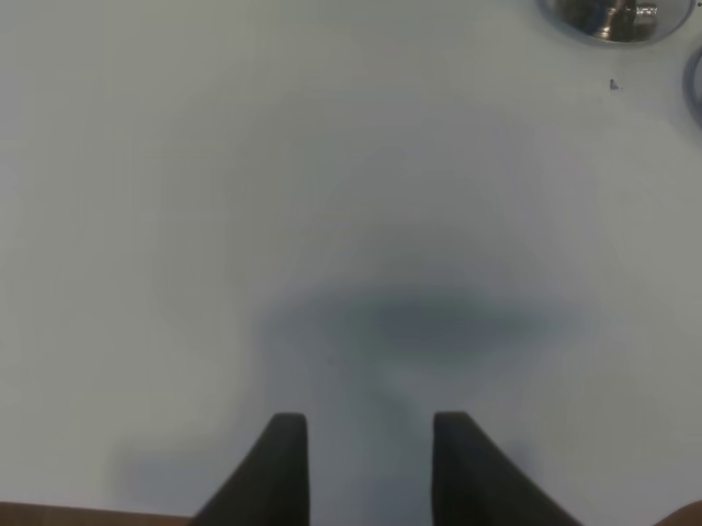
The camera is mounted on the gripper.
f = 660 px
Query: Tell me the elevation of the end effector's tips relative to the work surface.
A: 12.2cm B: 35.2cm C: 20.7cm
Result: C
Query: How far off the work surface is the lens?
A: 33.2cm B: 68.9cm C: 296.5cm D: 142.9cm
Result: A
